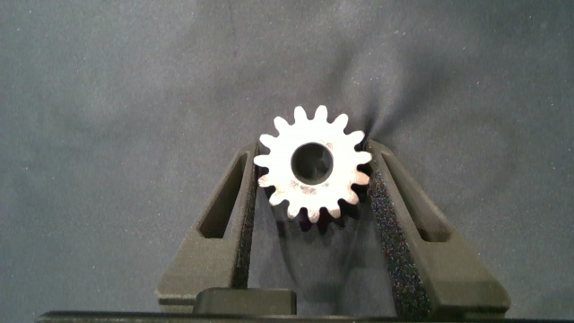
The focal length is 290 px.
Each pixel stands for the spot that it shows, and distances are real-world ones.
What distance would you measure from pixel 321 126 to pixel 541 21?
95 mm

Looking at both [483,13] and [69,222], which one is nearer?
[483,13]

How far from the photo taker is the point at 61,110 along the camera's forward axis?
13.7cm

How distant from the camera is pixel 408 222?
0.081 metres

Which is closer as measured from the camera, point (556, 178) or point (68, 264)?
point (556, 178)

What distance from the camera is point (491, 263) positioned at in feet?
0.392

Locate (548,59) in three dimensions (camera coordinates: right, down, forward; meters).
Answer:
(0.102, -0.040, 0.112)

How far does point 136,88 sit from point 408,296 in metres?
0.134

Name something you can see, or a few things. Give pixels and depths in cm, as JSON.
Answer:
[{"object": "small silvery gear", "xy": [314, 163], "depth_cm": 12.0}]

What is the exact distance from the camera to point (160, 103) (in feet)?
0.430

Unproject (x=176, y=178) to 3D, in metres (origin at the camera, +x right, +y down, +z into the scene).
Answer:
(-0.050, 0.008, 0.132)

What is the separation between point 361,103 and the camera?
0.121 meters

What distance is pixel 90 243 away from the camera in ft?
0.456

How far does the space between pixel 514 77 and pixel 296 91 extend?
8.7 cm

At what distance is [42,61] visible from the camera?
0.136m

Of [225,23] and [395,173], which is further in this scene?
[225,23]

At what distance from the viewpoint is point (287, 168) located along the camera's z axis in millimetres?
108

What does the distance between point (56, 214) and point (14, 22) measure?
9.3cm
